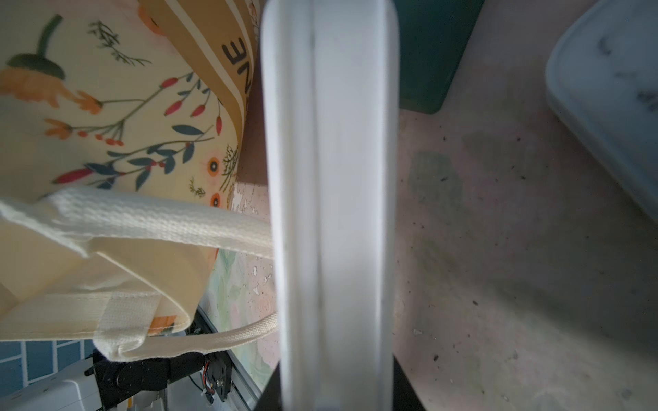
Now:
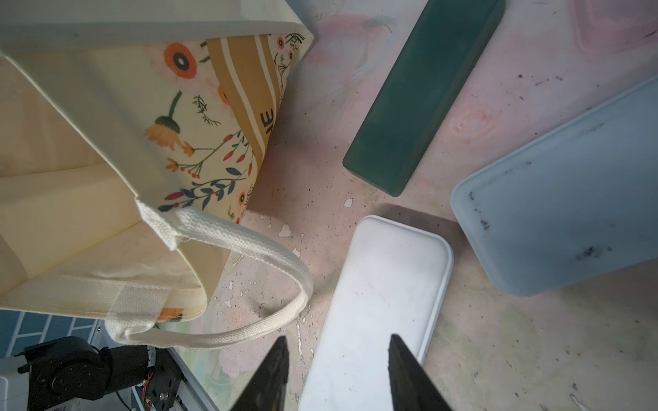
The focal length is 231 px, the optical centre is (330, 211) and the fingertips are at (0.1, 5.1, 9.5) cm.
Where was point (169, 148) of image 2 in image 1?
[46, 104]
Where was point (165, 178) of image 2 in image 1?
[48, 152]
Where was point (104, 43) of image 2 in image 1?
out of view
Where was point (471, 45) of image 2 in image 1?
out of view
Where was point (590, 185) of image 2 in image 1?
out of view
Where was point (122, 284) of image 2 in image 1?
[108, 295]
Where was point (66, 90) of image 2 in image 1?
out of view
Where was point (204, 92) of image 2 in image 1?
[111, 17]
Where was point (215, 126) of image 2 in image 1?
[140, 66]
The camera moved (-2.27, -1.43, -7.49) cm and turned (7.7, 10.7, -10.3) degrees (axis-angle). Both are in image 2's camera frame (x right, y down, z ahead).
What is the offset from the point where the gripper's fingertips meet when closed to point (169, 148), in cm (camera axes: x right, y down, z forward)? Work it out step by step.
Same point in image 1: (46, 104)
Lens distortion: small
With the camera's turn undone = (46, 104) rotated by (-7.7, -10.7, 10.3) degrees = (-34, 53)
Parallax in x = -34 - 169 = -203 px
Pixels from centre = -34 - 330 = -364 px
Depth = (focal length * move right - pixels from centre * move ahead) / parallax = (231 * (-2.27) - (-364) * (-7.49)) / (-203) = (-524.37 - 2726.36) / (-203) = -3250.73 / (-203) = 16.0 cm
Right of the camera ≈ -11.2 cm
Down from the camera ≈ -4.1 cm
Offset = (right, down, depth) - fingertips = (-11.2, -4.1, 16.0) - (0.1, 5.1, 9.5) = (-11.3, -9.2, 6.5) cm
Between the fingers? no
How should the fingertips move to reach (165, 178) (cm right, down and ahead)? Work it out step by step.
Same point in image 1: (48, 152)
Lens distortion: small
With the camera's turn undone = (48, 152) rotated by (-7.7, -10.7, 10.3) degrees = (-54, 106)
Parallax in x = -54 - 165 = -219 px
Pixels from centre = -54 - 330 = -384 px
Depth = (focal length * move right - pixels from centre * move ahead) / parallax = (231 * (-2.27) - (-384) * (-7.49)) / (-219) = (-524.37 - 2876.16) / (-219) = -3400.53 / (-219) = 15.5 cm
Right of the camera ≈ -11.1 cm
Down from the camera ≈ -2.0 cm
Offset = (right, down, depth) - fingertips = (-11.1, -2.0, 15.5) - (0.1, 5.1, 9.5) = (-11.2, -7.1, 6.0) cm
Between the fingers? no
